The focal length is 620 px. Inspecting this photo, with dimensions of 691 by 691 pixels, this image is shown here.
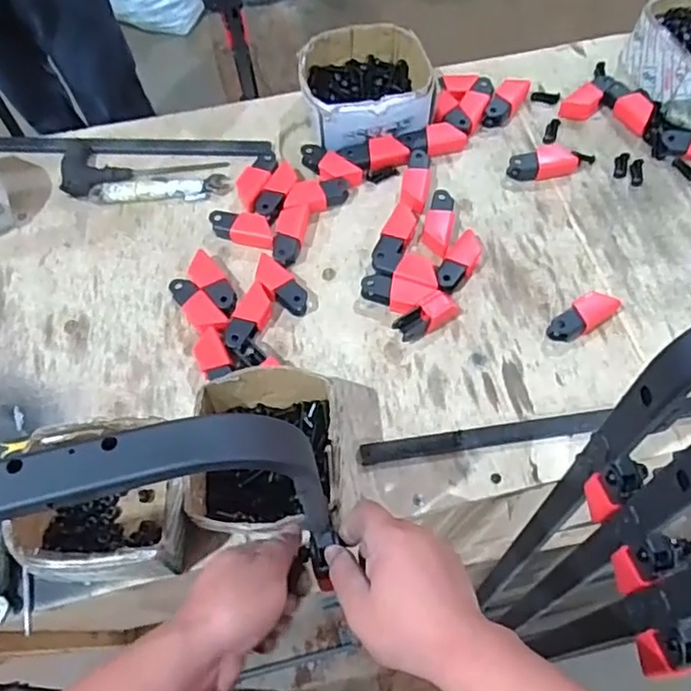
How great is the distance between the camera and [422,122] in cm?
83.9

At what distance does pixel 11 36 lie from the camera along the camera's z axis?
1.39 m

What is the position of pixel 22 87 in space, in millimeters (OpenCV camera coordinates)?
(-763, -610, 1471)

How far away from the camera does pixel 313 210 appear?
2.599ft

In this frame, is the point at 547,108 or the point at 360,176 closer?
the point at 360,176

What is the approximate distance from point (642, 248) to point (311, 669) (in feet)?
3.33

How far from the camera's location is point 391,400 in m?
0.70

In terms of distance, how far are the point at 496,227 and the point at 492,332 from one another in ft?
0.53

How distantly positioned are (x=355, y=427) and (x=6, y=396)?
39.8 cm

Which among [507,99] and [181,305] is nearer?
[181,305]

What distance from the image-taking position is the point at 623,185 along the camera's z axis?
851mm

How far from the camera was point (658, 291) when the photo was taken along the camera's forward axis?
773 millimetres

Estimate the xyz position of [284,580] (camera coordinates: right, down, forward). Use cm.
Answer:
(-4.3, 16.5, 43.6)

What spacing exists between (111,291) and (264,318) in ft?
0.66

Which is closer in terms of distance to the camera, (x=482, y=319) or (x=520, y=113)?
(x=482, y=319)

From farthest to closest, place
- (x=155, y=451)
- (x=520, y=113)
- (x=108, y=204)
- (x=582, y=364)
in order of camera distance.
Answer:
(x=520, y=113) > (x=108, y=204) > (x=582, y=364) > (x=155, y=451)

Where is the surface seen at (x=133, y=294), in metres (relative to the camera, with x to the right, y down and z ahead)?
(-0.261, -0.062, 0.766)

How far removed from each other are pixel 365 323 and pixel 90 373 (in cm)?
32.6

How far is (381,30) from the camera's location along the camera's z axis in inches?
34.62

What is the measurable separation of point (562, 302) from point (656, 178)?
26.6 cm

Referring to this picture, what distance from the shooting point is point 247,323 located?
721mm

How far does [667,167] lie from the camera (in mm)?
871

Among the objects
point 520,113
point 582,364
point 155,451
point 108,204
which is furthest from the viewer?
point 520,113
